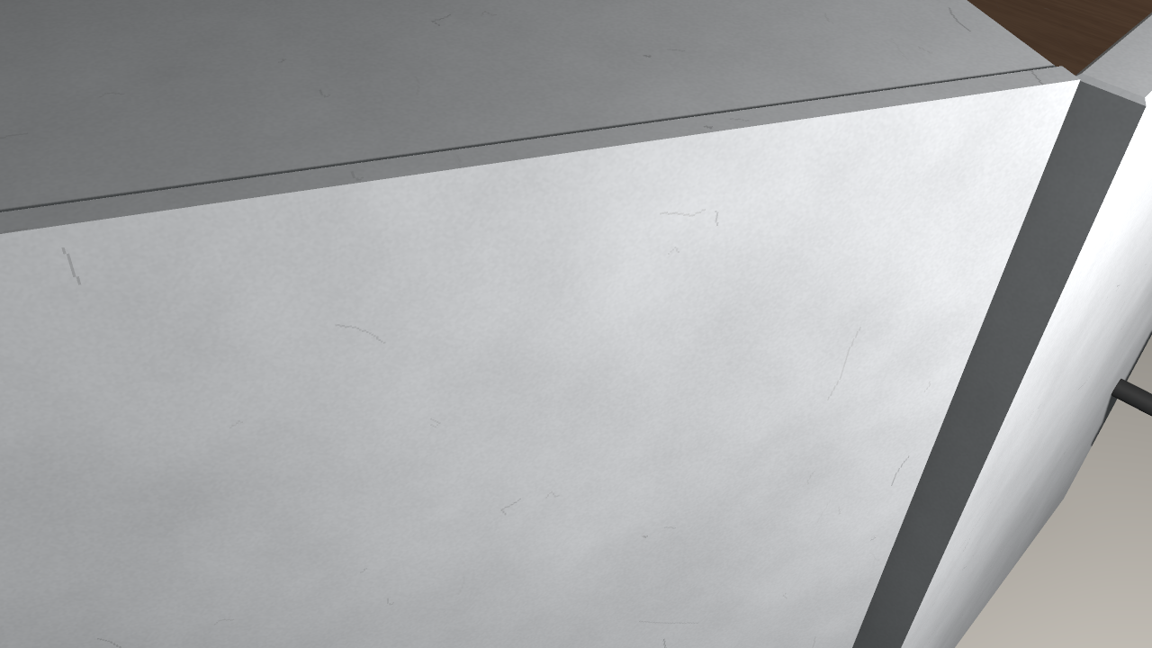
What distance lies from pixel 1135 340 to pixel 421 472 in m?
0.313

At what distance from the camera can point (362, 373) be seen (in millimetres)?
192

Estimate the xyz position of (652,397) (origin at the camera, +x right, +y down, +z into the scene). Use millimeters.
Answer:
(15, 15, 223)

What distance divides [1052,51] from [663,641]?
697mm

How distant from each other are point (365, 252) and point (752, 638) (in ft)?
0.589

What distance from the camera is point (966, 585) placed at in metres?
0.375

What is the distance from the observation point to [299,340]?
18.3cm

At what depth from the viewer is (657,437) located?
0.762 ft

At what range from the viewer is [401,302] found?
0.185 metres

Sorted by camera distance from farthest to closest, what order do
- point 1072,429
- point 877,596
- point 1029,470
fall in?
point 1072,429 → point 1029,470 → point 877,596

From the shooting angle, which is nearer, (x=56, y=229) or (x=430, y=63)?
(x=56, y=229)

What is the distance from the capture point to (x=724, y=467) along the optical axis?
248 millimetres

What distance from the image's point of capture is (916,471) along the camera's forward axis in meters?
0.277

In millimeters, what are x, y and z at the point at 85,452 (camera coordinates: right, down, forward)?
(-80, 21, 182)

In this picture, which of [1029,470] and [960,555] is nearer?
[960,555]

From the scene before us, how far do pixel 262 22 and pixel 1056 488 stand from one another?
386 mm

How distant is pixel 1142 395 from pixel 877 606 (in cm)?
19.4

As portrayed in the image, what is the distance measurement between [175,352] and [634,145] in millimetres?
79

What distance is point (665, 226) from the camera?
19.5 centimetres

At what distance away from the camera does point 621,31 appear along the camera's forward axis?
211 mm

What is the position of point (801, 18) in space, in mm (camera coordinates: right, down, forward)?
(44, -60, 220)

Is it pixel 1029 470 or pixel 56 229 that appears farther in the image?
pixel 1029 470

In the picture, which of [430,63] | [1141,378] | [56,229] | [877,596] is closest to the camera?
[56,229]
